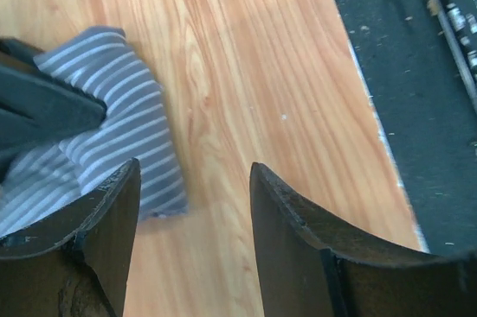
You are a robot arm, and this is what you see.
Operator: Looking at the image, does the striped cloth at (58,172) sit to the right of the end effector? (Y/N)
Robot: N
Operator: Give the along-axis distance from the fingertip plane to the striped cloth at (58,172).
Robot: 3.7cm
